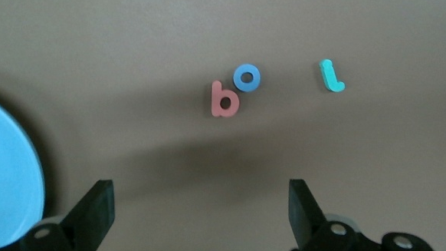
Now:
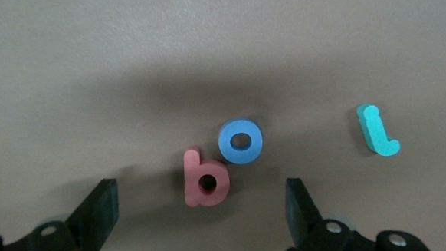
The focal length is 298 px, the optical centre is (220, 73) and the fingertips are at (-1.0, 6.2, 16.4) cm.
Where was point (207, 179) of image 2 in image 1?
[225, 99]
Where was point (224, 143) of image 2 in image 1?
[236, 78]
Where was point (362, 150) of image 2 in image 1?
[321, 88]
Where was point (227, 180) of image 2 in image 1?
[238, 101]
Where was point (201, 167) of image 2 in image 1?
[222, 92]
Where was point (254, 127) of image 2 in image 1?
[255, 68]
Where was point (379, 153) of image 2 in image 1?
[332, 90]
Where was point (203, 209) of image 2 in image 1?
[222, 118]
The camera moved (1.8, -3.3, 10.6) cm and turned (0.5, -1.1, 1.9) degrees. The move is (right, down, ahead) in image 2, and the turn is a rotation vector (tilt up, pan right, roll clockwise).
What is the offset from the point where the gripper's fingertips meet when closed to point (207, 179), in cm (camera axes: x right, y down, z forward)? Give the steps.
In image 1: (225, 99)
Lens distortion: small
With the camera's turn undone = (225, 99) rotated by (-0.5, 1.1, -1.9) degrees = (232, 101)
Disparity in y = 101 - 179 = -78 px
Pixels from centre = 101 - 73 = 28 px
Depth = (focal length * move down - pixels from centre * move ahead) / disparity = (298 * (-3.3) - 28 * 10.6) / (-78) = (-983.4 - 296.8) / (-78) = -1280.2 / (-78) = 16.4 cm
Right of the camera = (x - centre x) * depth / focal length = (207 - 220) * 16.4 / 298 = -0.7 cm
Down from the camera = (y - centre y) * depth / focal length = (179 - 73) * 16.4 / 298 = 5.8 cm
Offset = (right, down, depth) - fingertips = (-0.7, 5.8, 16.4) - (-1.0, 6.2, 16.4) = (0.3, -0.4, 0.0) cm
Would the fingertips close on that exact spot? yes
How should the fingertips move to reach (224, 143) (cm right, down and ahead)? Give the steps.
In image 1: (236, 78)
Lens distortion: small
With the camera's turn undone = (236, 78) rotated by (-0.5, 1.1, -1.9) degrees = (242, 80)
Disparity in y = 80 - 143 = -63 px
Pixels from centre = 80 - 73 = 7 px
Depth = (focal length * move down - pixels from centre * move ahead) / disparity = (298 * (-3.3) - 7 * 10.6) / (-63) = (-983.4 - 74.2) / (-63) = -1057.6 / (-63) = 16.8 cm
Right of the camera = (x - centre x) * depth / focal length = (224 - 220) * 16.8 / 298 = 0.2 cm
Down from the camera = (y - centre y) * depth / focal length = (143 - 73) * 16.8 / 298 = 3.9 cm
Offset = (right, down, depth) - fingertips = (0.2, 3.9, 16.8) - (-1.0, 6.2, 16.4) = (1.2, -2.3, 0.4) cm
Would the fingertips close on that exact spot? no
